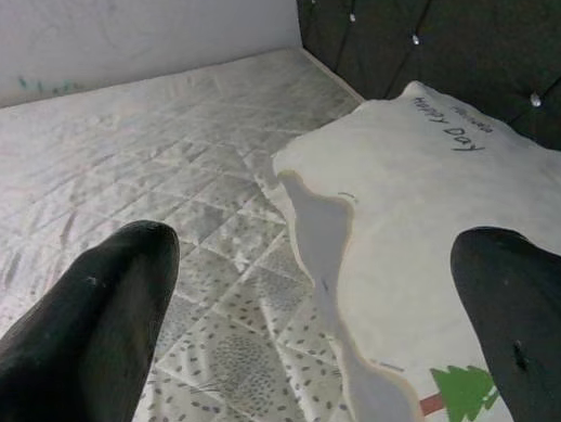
Point 511,289 appears at a camera distance of 8 centimeters.
Looking through the camera, point 440,217 is about 39 centimeters away.
The real-world distance between point 440,217 and point 318,331 is approximately 21 centimeters.
When point 318,331 and point 394,263 are compared by distance to the camera, the closer is point 394,263.
